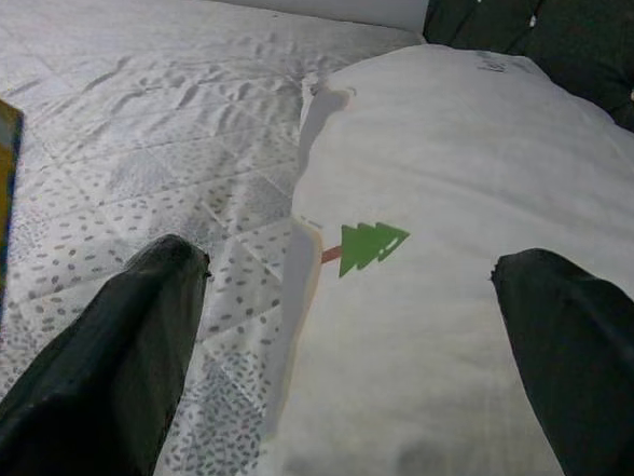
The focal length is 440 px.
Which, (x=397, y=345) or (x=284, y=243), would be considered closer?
(x=397, y=345)

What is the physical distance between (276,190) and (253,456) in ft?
1.09

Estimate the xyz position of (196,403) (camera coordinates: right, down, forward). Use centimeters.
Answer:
(-8.4, 11.5, 30.7)

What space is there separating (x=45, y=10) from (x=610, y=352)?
1253 millimetres

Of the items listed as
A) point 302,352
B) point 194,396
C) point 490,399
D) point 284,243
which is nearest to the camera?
point 490,399

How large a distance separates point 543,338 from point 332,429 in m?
0.16

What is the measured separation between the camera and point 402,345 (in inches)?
8.75

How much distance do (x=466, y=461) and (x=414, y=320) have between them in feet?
0.22

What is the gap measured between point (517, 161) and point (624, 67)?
0.955 feet

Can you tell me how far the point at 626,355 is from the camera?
63 mm

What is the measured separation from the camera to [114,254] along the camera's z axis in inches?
16.20

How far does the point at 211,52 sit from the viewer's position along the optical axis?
3.036 feet

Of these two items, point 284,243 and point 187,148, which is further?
point 187,148

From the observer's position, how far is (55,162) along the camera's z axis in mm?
520

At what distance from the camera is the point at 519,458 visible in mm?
194

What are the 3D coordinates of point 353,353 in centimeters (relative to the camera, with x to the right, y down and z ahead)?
(1.9, 6.1, 23.3)

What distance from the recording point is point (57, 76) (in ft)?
2.37

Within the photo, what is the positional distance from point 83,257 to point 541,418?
406 mm

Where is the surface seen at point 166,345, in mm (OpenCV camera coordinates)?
(-26, 18, 76)

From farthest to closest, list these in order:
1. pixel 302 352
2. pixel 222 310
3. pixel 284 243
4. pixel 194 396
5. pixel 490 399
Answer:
pixel 284 243 > pixel 222 310 > pixel 194 396 > pixel 302 352 > pixel 490 399

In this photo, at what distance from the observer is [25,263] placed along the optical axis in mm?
384

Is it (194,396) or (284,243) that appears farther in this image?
(284,243)

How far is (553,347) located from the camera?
8.0cm
